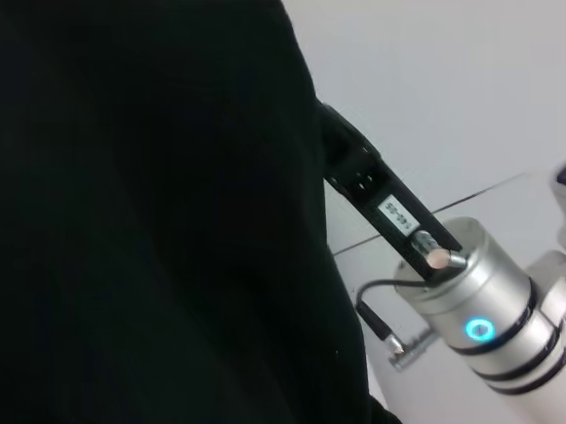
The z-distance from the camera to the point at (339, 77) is 77.4 cm.
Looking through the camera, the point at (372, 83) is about 75.9 cm away.
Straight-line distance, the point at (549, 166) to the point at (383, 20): 26.8 cm.
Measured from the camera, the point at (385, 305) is 73.9 cm away.
